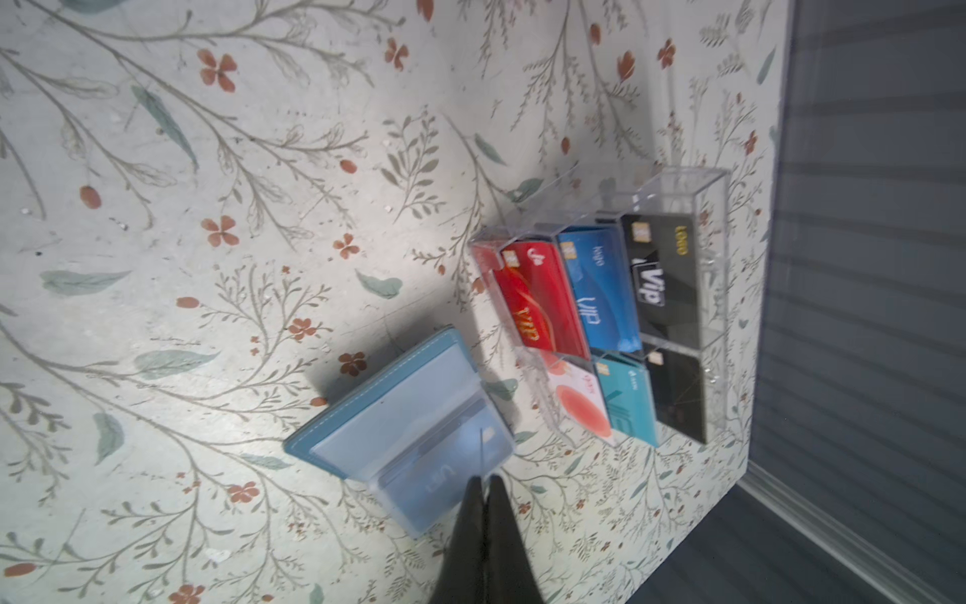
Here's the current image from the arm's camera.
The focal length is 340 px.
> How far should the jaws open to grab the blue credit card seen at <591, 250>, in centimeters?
approximately 3.4 cm
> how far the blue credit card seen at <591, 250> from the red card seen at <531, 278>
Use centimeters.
approximately 3.8 cm
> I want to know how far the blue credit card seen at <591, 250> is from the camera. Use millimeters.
approximately 187 mm
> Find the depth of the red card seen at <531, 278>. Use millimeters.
approximately 206 mm
